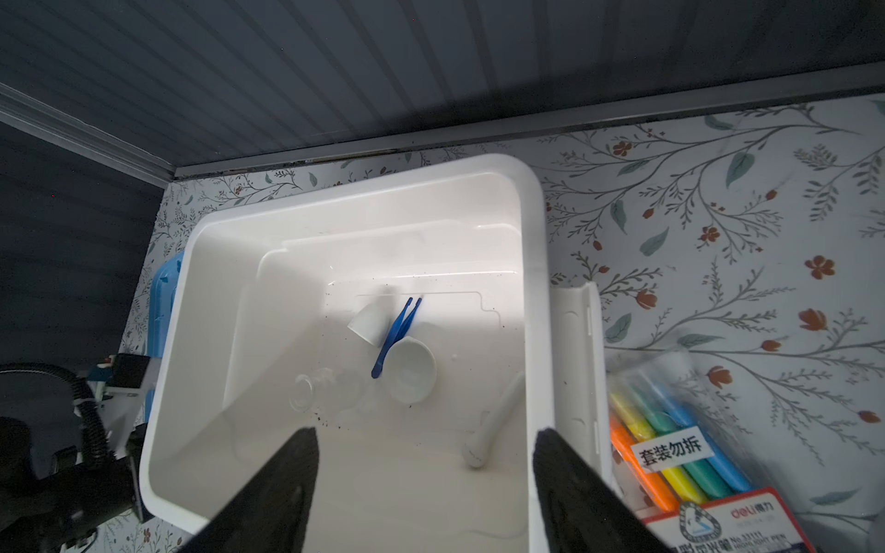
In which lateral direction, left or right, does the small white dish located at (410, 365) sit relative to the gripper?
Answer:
left
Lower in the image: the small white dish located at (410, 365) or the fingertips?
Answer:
the fingertips
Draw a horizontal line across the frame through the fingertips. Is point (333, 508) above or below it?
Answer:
below
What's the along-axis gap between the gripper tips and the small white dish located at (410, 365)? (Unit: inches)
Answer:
8.5 in
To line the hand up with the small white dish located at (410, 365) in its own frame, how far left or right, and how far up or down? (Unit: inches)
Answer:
0.6 in left, 6.7 in down
